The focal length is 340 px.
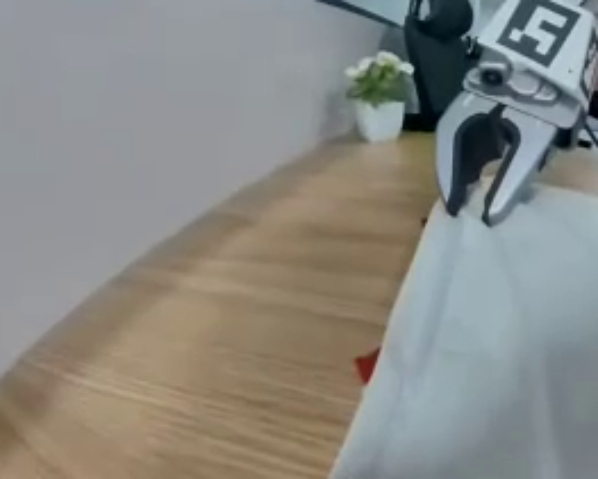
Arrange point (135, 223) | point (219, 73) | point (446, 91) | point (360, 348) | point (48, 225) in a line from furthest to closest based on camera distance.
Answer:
point (446, 91) > point (219, 73) > point (135, 223) > point (48, 225) > point (360, 348)

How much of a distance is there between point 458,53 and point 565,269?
1122 mm

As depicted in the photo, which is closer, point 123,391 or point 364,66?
point 123,391

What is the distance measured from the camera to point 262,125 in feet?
1.49

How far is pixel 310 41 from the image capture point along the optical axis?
1.734 feet

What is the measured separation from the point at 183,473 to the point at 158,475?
0.01 meters

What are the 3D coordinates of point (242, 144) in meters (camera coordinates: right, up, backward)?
(-0.067, 0.113, -0.422)

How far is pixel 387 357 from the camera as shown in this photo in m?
0.15

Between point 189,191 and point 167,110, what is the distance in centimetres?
8.0

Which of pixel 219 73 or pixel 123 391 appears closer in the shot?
pixel 123 391

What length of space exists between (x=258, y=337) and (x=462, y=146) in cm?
24.7

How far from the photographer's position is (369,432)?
119 mm

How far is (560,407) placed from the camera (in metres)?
0.10

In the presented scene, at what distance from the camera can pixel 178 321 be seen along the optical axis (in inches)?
8.53

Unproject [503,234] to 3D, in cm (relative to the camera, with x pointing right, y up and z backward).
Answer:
(16.2, 1.1, -25.0)

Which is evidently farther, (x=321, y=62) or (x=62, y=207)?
(x=321, y=62)

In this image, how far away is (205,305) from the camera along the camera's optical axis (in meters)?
0.23

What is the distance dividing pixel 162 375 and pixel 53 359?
0.300 ft

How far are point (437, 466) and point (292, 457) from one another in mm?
60

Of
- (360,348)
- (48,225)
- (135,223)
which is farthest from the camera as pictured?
(135,223)

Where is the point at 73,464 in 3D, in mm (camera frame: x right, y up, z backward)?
(-112, -97, -129)

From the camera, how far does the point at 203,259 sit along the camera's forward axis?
0.28 meters

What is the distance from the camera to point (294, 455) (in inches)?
4.79
